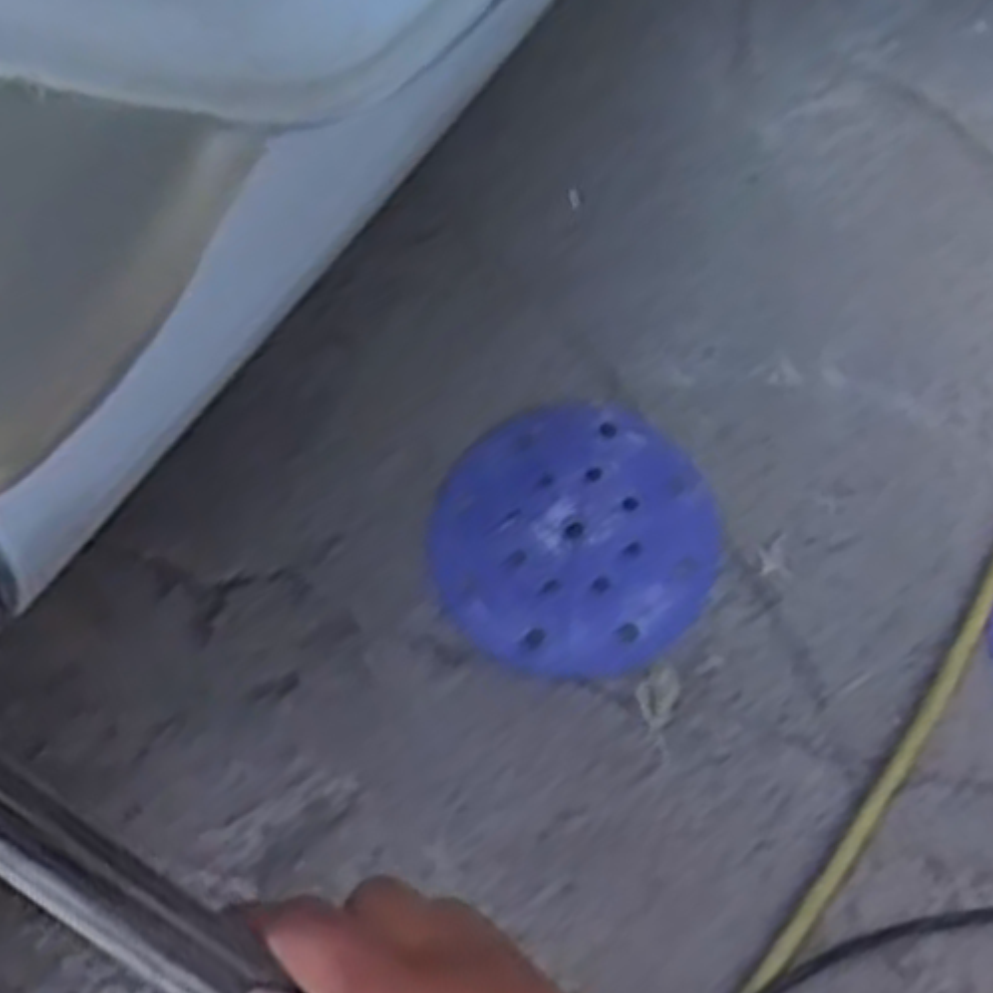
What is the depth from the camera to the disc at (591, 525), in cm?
74.5
